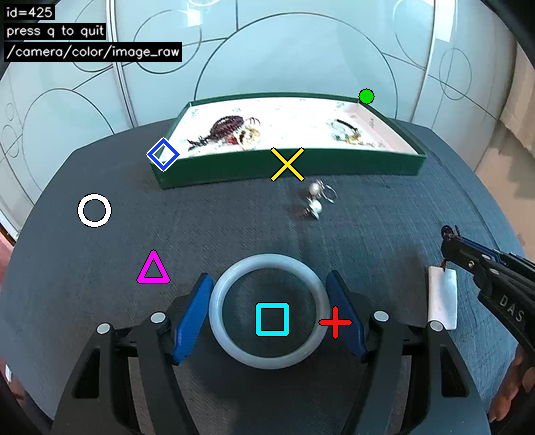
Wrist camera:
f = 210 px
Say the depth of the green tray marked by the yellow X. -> approx. 200mm
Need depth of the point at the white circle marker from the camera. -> approx. 187mm
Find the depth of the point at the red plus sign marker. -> approx. 121mm
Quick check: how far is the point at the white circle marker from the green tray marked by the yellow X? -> approx. 242mm
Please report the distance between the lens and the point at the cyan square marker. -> approx. 124mm
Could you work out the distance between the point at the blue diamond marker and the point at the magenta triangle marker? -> approx. 130mm
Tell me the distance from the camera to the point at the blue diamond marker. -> approx. 202mm
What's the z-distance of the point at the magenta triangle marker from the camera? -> approx. 146mm
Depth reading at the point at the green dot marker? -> approx. 378mm
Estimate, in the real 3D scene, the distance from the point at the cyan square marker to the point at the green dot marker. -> approx. 498mm
